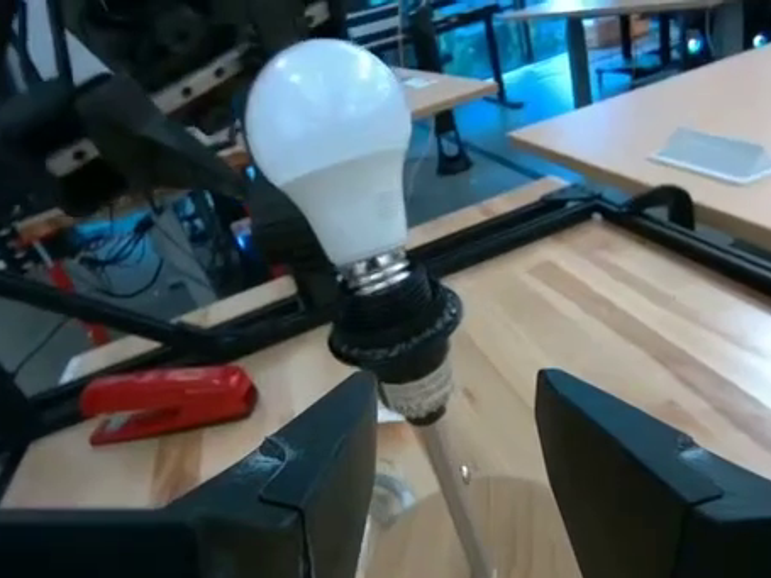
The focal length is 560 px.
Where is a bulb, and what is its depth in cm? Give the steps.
Position in the image: (329, 111)
Endpoints: (300, 42), (371, 256)
Size in the image = √((371 − 300)² + (256 − 42)²) = 225 px
True size ≈ 7.3 cm
Depth = focal length × true size ÷ size in the image = 560 × 7.3 ÷ 225 = 18.2 cm
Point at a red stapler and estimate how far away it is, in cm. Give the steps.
Position in the image: (160, 400)
Endpoints: (83, 413), (254, 387)
Size in the image = √((254 − 83)² + (413 − 387)²) = 173 px
True size ≈ 17.3 cm
Depth = focal length × true size ÷ size in the image = 560 × 17.3 ÷ 173 = 56.0 cm
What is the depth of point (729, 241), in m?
0.621
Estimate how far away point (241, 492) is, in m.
0.061
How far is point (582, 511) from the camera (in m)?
0.089
